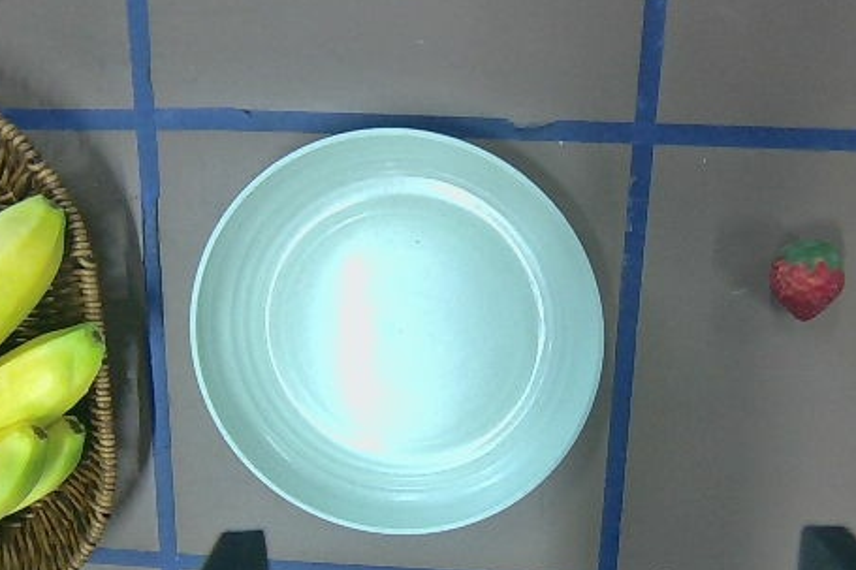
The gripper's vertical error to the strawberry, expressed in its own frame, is 1.7 centimeters up.
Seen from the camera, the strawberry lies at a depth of 39.6 centimeters.
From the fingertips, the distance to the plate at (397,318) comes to 28.1 centimeters.
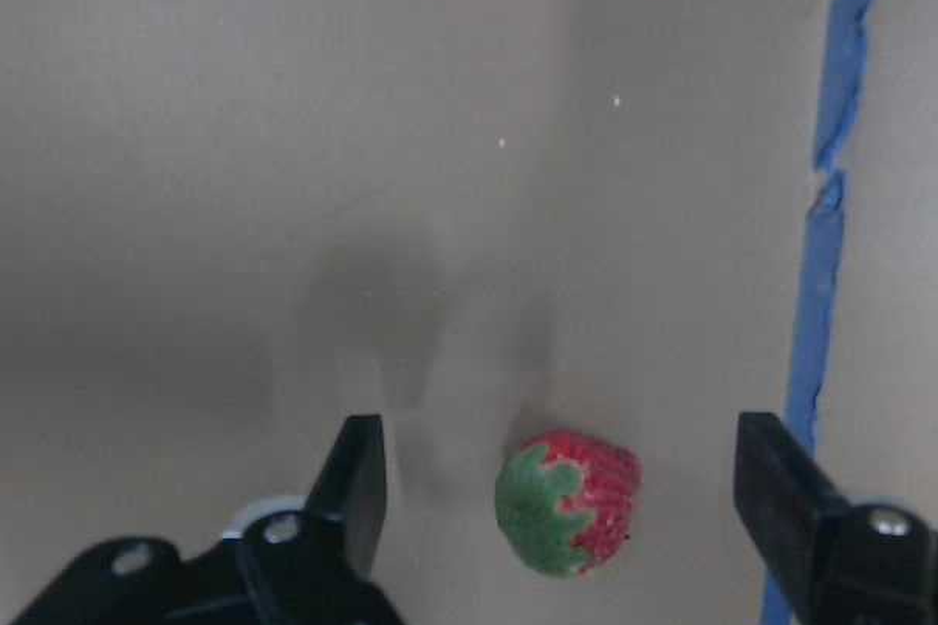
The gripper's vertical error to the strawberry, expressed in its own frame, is 0.6 centimeters down.
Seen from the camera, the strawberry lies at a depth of 15.3 centimeters.
